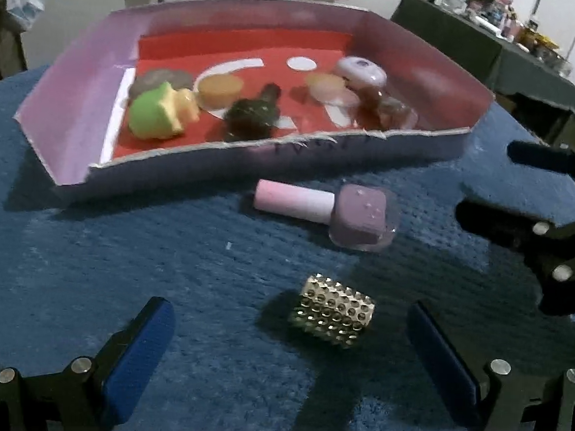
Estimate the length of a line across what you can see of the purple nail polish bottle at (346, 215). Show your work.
True span ≈ 7.7 cm
Edges: (254, 200), (397, 224)
Apparent span = sqrt((397 - 254)^2 + (224 - 200)^2) = 145 px
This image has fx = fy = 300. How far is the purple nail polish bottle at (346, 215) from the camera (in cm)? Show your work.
Depth = focal length * true span / apparent span = 300 * 7.7 / 145 = 15.9 cm
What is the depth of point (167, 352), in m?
0.114
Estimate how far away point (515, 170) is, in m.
0.251
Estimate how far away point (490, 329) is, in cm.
13.7
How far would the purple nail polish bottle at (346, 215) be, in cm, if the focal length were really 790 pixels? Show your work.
Depth = focal length * true span / apparent span = 790 * 7.7 / 145 = 42.0 cm
